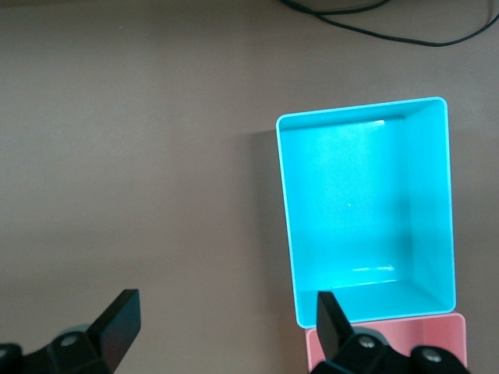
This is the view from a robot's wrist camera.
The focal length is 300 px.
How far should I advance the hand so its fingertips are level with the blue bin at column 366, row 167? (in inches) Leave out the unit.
14.6
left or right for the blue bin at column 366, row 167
right
